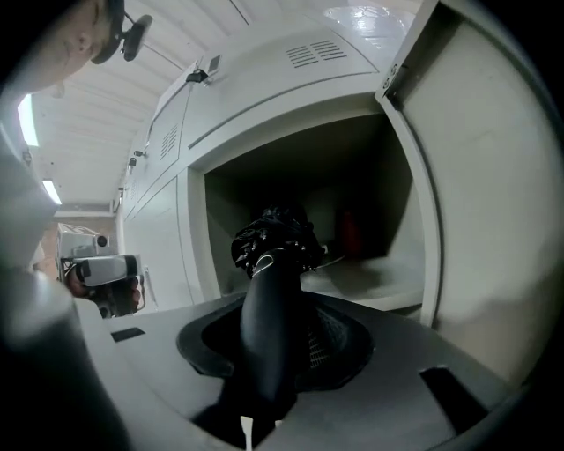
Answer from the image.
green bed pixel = No green bed in view.
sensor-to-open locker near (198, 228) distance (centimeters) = 17
